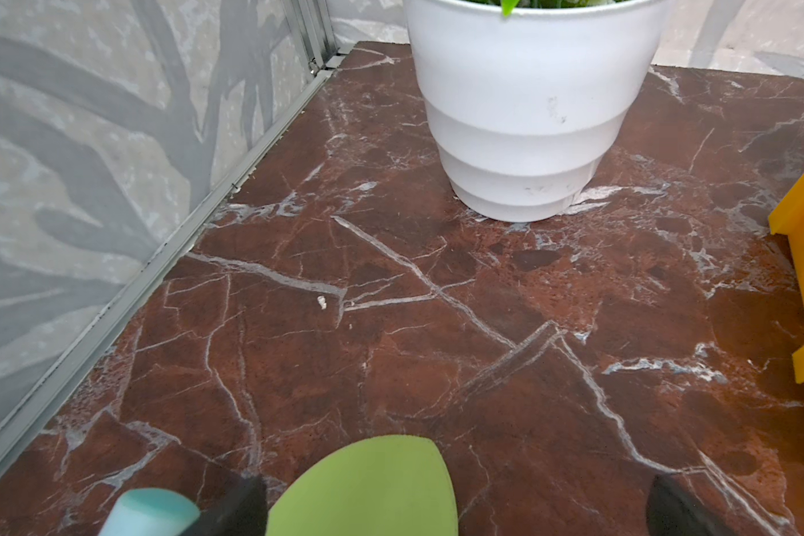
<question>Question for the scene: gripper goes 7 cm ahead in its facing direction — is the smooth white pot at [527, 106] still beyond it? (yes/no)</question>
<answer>Yes.</answer>
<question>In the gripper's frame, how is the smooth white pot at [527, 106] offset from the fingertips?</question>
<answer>Right by 1.3 in, up by 3.0 in, forward by 4.6 in.</answer>
